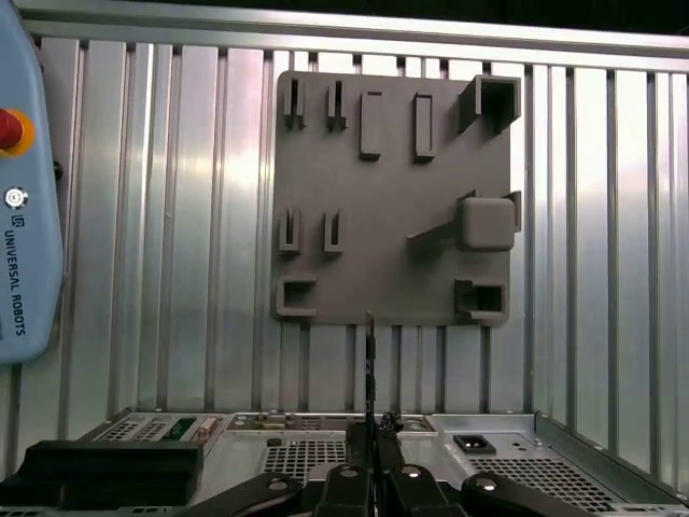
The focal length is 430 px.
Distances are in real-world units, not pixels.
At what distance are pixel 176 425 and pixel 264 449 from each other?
0.266ft

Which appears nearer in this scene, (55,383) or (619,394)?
(55,383)

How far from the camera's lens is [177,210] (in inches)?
14.28

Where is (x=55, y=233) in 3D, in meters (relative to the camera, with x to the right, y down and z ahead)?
(-0.219, -0.024, 0.322)

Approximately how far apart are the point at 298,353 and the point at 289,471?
122mm

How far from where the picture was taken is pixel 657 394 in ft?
1.252

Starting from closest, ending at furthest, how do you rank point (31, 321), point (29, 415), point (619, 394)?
point (31, 321)
point (29, 415)
point (619, 394)

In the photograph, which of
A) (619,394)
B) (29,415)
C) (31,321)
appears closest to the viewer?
(31,321)

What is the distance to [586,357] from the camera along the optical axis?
37.9 centimetres

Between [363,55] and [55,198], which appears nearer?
[55,198]

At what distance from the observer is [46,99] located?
1.174 ft

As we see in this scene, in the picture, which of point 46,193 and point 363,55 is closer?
point 46,193

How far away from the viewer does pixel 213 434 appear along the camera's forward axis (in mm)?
299

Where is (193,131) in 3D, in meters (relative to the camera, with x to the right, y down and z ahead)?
(-0.129, -0.114, 0.366)

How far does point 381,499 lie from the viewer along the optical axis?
4.55 inches

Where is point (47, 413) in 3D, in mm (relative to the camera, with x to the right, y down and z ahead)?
(-243, 123, 348)

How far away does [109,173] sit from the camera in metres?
0.360

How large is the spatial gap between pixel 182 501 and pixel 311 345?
17.4 cm

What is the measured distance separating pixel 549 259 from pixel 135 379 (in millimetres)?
374

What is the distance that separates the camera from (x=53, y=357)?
1.150 ft

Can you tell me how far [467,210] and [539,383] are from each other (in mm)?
225

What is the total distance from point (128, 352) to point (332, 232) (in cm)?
19.8

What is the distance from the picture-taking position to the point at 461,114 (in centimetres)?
37.0
